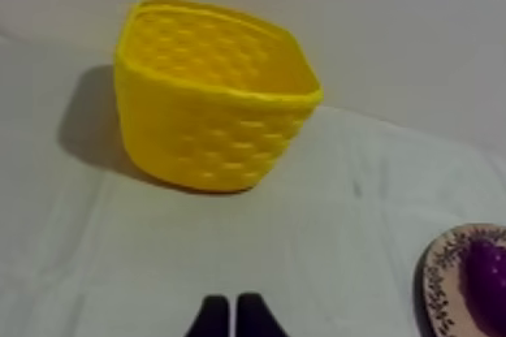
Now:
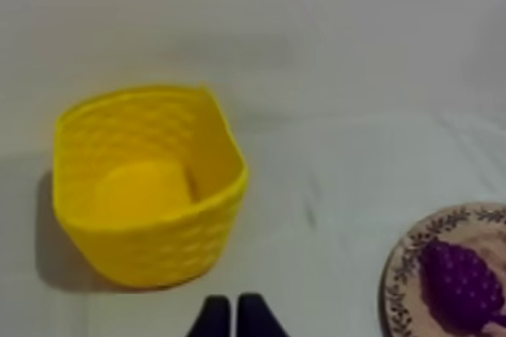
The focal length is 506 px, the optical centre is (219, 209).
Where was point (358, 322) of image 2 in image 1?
[391, 289]
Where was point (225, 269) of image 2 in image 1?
[262, 199]
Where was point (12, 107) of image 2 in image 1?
out of view
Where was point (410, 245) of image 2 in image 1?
[452, 240]
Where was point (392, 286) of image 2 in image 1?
[431, 267]
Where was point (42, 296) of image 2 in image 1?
[54, 159]
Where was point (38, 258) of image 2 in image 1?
[62, 128]
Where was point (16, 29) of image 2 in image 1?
out of view
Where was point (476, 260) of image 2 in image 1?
out of view
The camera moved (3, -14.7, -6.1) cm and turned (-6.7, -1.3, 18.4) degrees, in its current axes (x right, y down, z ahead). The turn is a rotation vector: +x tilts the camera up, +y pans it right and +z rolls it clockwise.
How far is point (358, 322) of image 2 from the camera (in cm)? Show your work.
In image 1: (391, 289)
Lens distortion: too large to triangulate
Depth by eye ≈ 49.3 cm
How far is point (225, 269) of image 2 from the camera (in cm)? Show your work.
In image 1: (262, 199)
Lens distortion: small
Without the rotation = (262, 199) rotated by (6.7, 1.3, -18.4) degrees = (259, 125)
Parallax in y = 125 − 269 = -144 px
Pixels from centre = 125 − 209 = -84 px
Depth = (focal length × move down − pixels from centre × move ahead) ÷ parallax = (506 × (-14.7) − (-84) × (-6.1)) ÷ (-144) = (-7438.2 − 512.4) ÷ (-144) = -7950.6 ÷ (-144) = 55.2 cm
